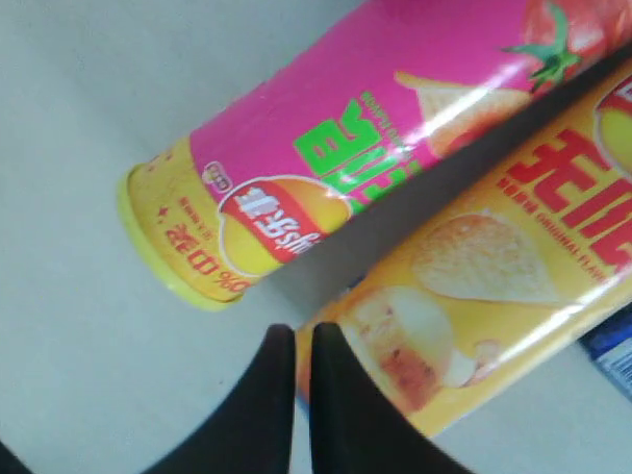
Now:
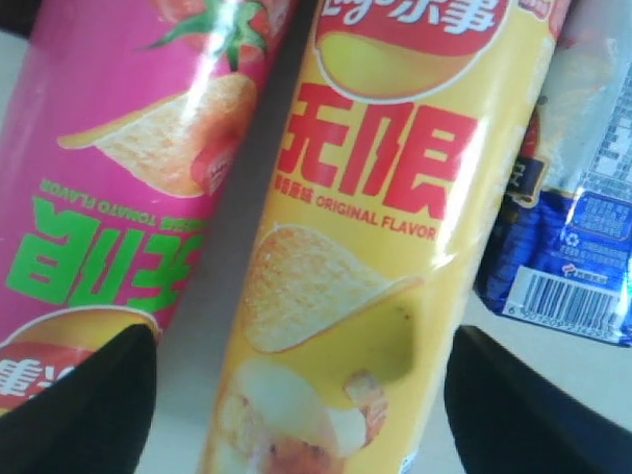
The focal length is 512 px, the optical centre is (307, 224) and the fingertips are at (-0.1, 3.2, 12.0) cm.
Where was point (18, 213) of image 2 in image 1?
[332, 101]
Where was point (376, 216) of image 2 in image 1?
[579, 251]
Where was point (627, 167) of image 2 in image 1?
out of view
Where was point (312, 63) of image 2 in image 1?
[587, 120]
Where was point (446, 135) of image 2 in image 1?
out of view
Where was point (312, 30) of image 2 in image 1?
[595, 97]
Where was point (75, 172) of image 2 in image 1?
[391, 99]
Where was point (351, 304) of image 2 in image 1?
[520, 296]
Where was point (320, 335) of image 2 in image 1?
[481, 302]
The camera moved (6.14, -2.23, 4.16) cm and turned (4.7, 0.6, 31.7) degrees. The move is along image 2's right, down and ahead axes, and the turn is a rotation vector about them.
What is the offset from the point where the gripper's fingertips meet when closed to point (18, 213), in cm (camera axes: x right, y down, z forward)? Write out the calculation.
Same point in image 1: (332, 101)
Lens distortion: small
Without the rotation = (332, 101) rotated by (-4.7, -0.6, -31.7) degrees = (270, 149)
Parallax in x = 270 − 18 = 252 px
Pixels from centre = 270 − 307 = -37 px
Depth = (focal length × move right − pixels from centre × move ahead) / parallax = (512 × 6.14 − (-37) × 4.16) / 252 = (3143.68 − (-153.92)) / 252 = 3297.6 / 252 = 13.1 cm
Right of the camera = (x − centre x) × depth / focal length = (18 − 307) × 13.1 / 512 = -7.4 cm
Down from the camera = (y − centre y) × depth / focal length = (213 − 224) × 13.1 / 512 = -0.3 cm
From the fingertips = (right, down, depth) − fingertips = (-7.4, -0.3, 13.1) − (-0.1, 3.2, 12.0) = (-7.3, -3.5, 1.1) cm
Between the fingers? no
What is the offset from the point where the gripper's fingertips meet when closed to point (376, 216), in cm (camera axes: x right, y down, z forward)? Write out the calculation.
Same point in image 1: (579, 251)
Lens distortion: small
Without the rotation = (579, 251) rotated by (-4.7, -0.6, -31.7) degrees = (556, 146)
Parallax in x = 556 − 376 = 180 px
Pixels from centre = 556 − 307 = 249 px
Depth = (focal length × move right − pixels from centre × move ahead) / parallax = (512 × 6.14 − 249 × 4.16) / 180 = (3143.68 − 1035.84) / 180 = 2107.84 / 180 = 11.7 cm
Right of the camera = (x − centre x) × depth / focal length = (376 − 307) × 11.7 / 512 = 1.6 cm
Down from the camera = (y − centre y) × depth / focal length = (216 − 224) × 11.7 / 512 = -0.2 cm
From the fingertips = (right, down, depth) − fingertips = (1.6, -0.2, 11.7) − (-0.1, 3.2, 12.0) = (1.7, -3.4, -0.3) cm
Between the fingers? no
